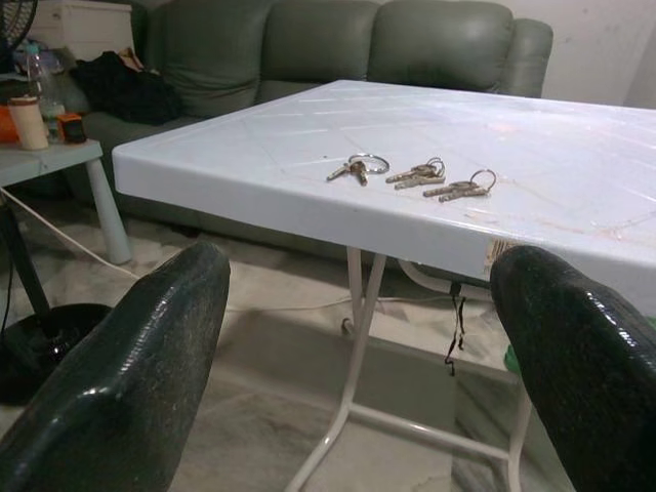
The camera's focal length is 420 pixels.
the point at (387, 223) camera distance: 12.9 in.
the point at (31, 113) camera distance: 48.1 in.
the point at (192, 281) camera distance: 3.1 in.
